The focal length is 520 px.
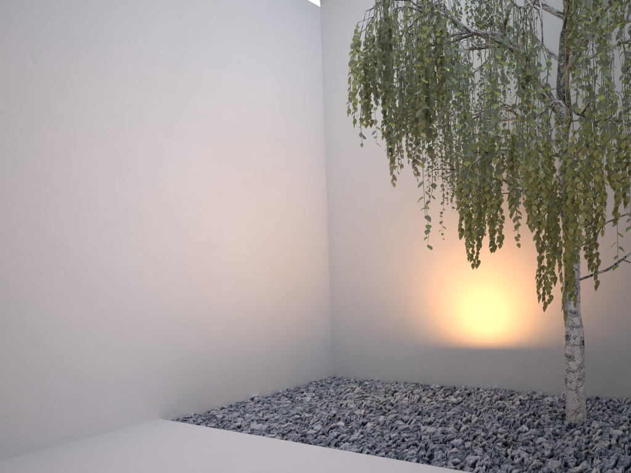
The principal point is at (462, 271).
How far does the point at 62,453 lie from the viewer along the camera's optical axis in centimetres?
263

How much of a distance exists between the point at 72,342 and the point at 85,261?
0.45 metres

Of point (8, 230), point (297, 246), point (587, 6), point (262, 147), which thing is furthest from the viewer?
point (297, 246)

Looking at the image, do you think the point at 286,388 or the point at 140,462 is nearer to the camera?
the point at 140,462

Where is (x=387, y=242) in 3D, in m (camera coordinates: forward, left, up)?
(4.17, 0.60, 0.23)

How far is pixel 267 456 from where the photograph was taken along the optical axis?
94.8 inches

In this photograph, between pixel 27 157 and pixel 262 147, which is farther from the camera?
pixel 262 147

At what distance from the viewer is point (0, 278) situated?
8.49 feet

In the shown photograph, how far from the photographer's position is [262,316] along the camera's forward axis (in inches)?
154

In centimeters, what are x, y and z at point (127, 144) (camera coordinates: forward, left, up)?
(312, 203, 77)

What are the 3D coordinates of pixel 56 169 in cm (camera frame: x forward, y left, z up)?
(281, 221, 56)

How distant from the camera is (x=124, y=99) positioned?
312 centimetres

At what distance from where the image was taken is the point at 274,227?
4.03 meters

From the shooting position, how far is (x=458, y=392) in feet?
11.8

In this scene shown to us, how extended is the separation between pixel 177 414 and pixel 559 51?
3172 mm

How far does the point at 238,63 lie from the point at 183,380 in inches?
89.9

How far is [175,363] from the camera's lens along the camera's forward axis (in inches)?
131

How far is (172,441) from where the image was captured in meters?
2.73

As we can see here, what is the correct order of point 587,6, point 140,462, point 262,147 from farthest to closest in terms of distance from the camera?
point 262,147
point 140,462
point 587,6

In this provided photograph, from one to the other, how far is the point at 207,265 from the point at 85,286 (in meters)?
0.74

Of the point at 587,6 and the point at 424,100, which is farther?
the point at 424,100

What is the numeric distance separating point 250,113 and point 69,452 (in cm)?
247

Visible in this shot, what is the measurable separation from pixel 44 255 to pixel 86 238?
222 millimetres
